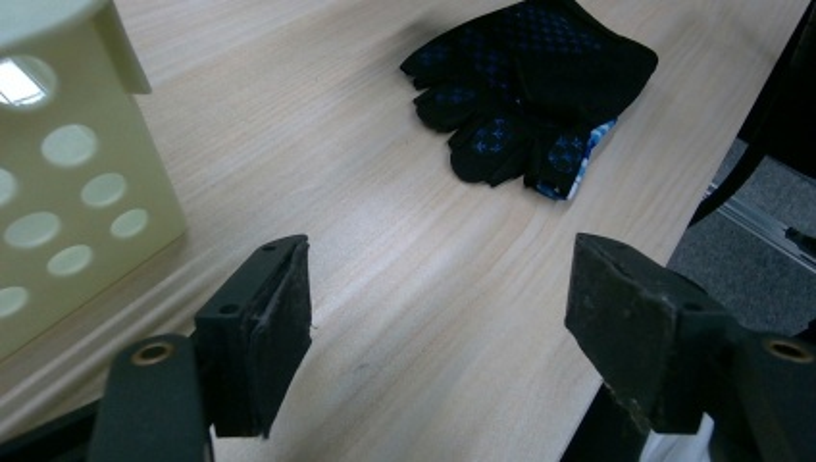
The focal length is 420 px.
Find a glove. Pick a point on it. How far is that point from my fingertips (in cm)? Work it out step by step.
Where the fingertips would meet: at (443, 258), depth ≈ 11.4 cm
Glove: at (532, 76), depth ≈ 18.5 cm
Ahead = object depth - fingertip depth = 18.5 - 11.4 = 7.1 cm
Right of the fingertips ≈ 4.5 cm
Down from the fingertips ≈ -7.6 cm
Total distance = √(ahead² + right² + down²) = √(7.1² + 4.5² + (-7.6)²) = 11.3 cm
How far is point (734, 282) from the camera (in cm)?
97.4
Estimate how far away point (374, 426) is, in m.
0.113
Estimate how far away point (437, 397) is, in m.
0.120
